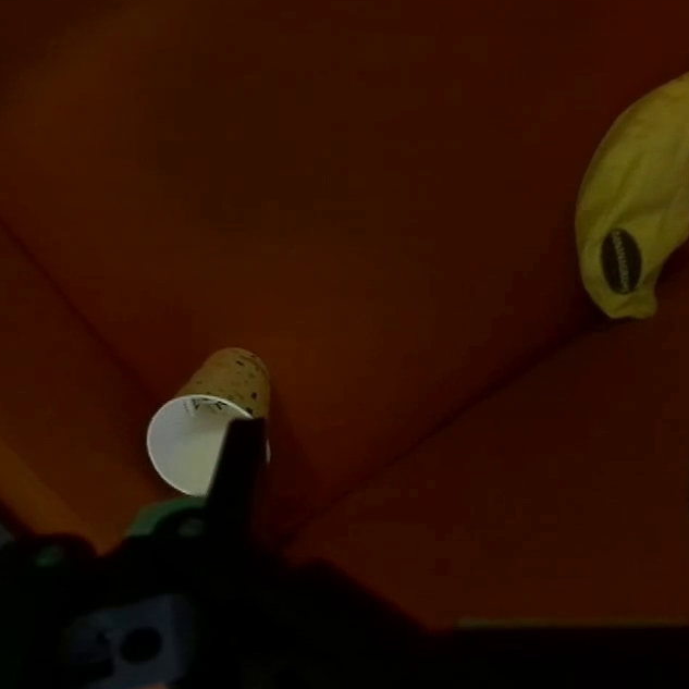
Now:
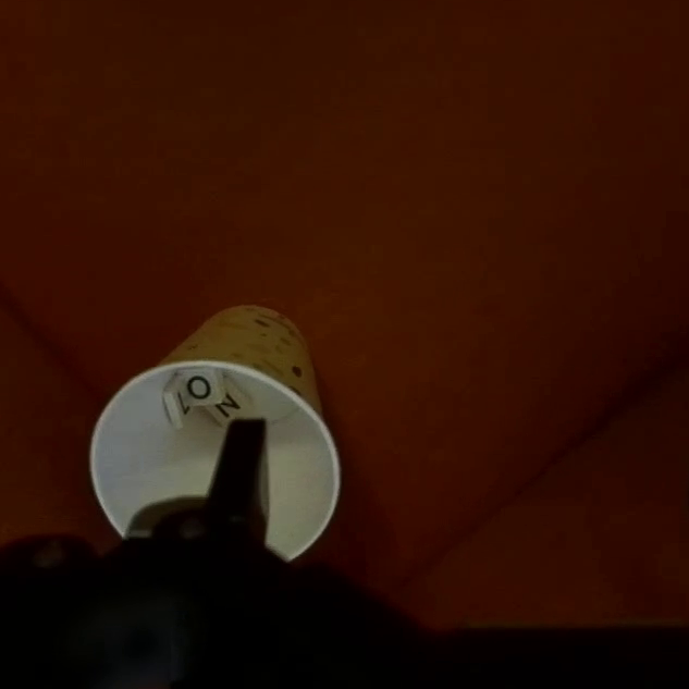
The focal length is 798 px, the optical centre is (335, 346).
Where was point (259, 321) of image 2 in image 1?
[238, 361]
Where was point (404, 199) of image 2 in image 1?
[328, 291]
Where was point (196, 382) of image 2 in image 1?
[201, 399]
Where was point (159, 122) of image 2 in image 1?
[188, 245]
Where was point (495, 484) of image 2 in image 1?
[381, 455]
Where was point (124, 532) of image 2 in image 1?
[161, 474]
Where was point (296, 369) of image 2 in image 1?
[254, 394]
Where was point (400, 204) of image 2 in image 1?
[325, 293]
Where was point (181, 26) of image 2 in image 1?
[202, 194]
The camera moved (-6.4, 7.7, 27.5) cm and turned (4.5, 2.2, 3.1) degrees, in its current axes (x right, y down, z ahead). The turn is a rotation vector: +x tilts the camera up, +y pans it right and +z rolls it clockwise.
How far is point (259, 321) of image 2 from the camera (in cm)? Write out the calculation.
Match in image 1: (238, 361)
Lens distortion: small
Corrected for the turn = (238, 361) rotated by (-4.5, -2.2, -3.1) degrees = (209, 430)
Disparity in y = 430 - 321 = 109 px
Pixels from centre = 430 - 346 = 84 px
Depth = (focal length * move down - pixels from centre * move ahead) / disparity = (798 * 7.7 - 84 * 27.5) / 109 = (6144.6 - 2310) / 109 = 3834.6 / 109 = 35.2 cm
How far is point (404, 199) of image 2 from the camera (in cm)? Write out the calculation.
Match in image 1: (328, 291)
Lens distortion: small
Corrected for the turn = (328, 291) rotated by (-4.5, -2.2, -3.1) degrees = (296, 355)
Disparity in y = 355 - 199 = 156 px
Pixels from centre = 355 - 346 = 9 px
Depth = (focal length * move down - pixels from centre * move ahead) / disparity = (798 * 7.7 - 9 * 27.5) / 156 = (6144.6 - 247.5) / 156 = 5897.1 / 156 = 37.8 cm
